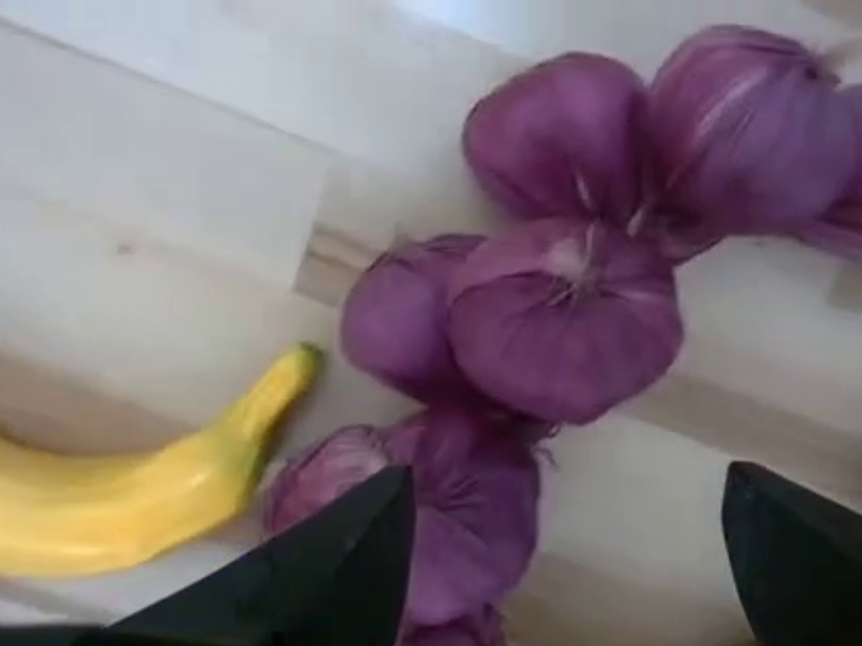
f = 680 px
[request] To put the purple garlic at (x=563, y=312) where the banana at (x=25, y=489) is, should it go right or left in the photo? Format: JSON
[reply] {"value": "left"}
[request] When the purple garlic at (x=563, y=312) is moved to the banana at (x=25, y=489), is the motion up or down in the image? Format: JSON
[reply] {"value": "down"}
